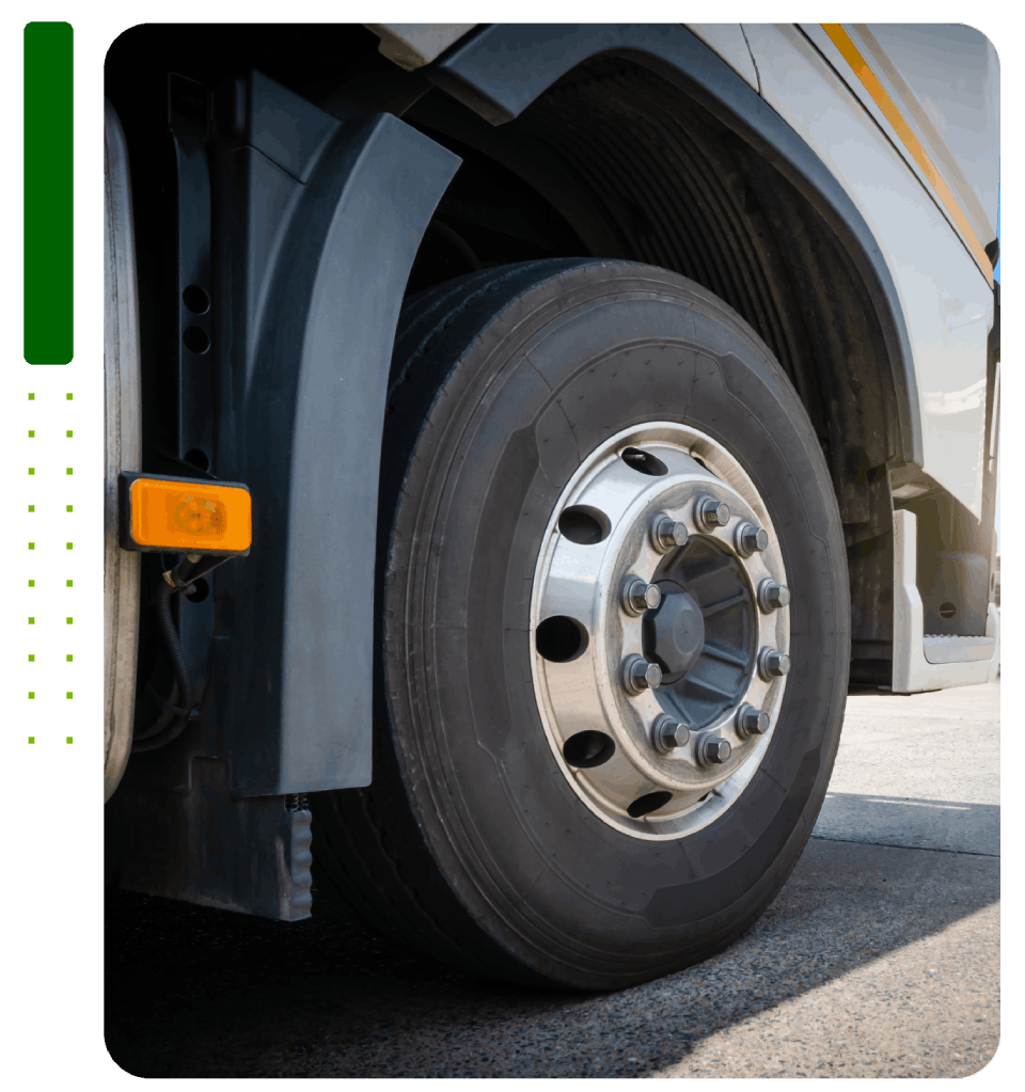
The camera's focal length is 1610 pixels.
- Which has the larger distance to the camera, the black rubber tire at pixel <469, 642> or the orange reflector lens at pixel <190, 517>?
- the black rubber tire
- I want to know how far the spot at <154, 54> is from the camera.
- ~1.90 meters
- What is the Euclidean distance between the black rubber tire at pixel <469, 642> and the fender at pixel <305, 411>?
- ~0.38 meters
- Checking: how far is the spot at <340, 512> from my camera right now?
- ~1.88 meters
